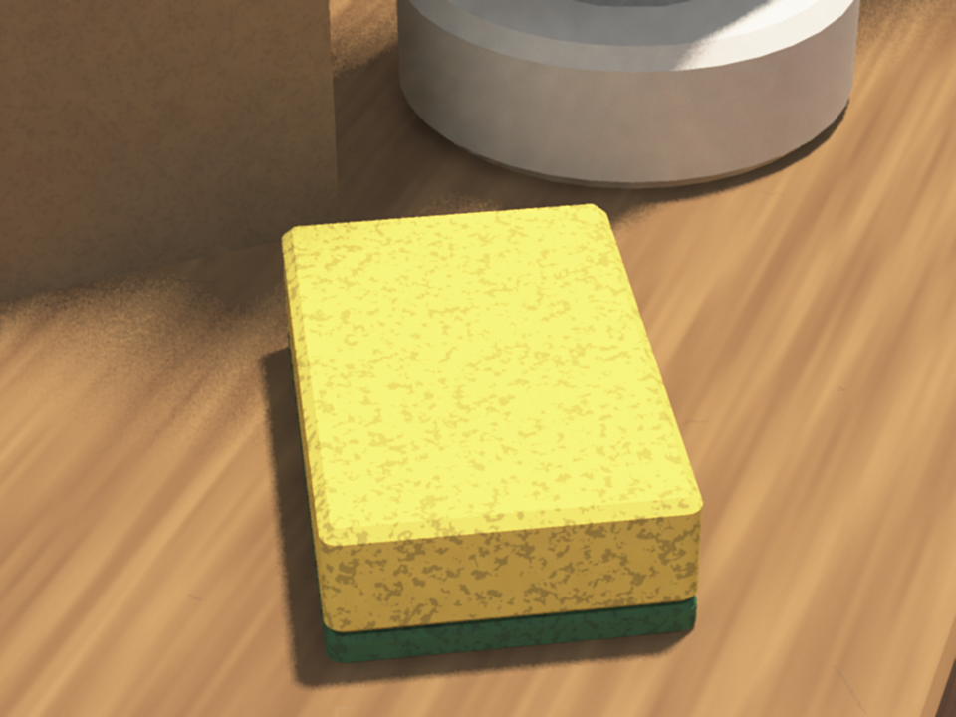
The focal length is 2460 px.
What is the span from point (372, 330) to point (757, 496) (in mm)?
76

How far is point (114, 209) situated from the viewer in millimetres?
504

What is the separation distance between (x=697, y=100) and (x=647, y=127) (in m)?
0.012

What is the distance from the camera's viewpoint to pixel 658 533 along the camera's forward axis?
405 millimetres

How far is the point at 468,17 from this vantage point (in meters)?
0.533

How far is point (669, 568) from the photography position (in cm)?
40.9

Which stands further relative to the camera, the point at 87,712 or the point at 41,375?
the point at 41,375

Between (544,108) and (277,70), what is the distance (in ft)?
0.203

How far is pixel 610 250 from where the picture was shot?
0.466 m

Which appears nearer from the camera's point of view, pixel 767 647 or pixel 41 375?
pixel 767 647

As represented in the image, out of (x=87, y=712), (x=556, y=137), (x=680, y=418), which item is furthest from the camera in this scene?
(x=556, y=137)

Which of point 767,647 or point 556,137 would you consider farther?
point 556,137

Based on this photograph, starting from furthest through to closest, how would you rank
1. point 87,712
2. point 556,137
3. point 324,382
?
point 556,137 > point 324,382 > point 87,712

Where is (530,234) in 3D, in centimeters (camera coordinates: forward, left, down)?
(47.1, -1.0, -2.4)

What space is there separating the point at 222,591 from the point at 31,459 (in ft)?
0.180

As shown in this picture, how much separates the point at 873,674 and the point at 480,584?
0.221 feet

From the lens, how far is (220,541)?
1.445 ft

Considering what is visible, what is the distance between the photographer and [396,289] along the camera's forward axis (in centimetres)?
45.6

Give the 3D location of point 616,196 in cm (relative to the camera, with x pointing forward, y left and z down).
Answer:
(53.7, -3.0, -3.5)

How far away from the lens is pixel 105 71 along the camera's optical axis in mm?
486

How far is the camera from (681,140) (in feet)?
1.737

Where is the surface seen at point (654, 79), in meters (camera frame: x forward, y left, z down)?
(0.520, -0.037, -0.059)

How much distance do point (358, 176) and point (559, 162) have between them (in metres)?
0.045
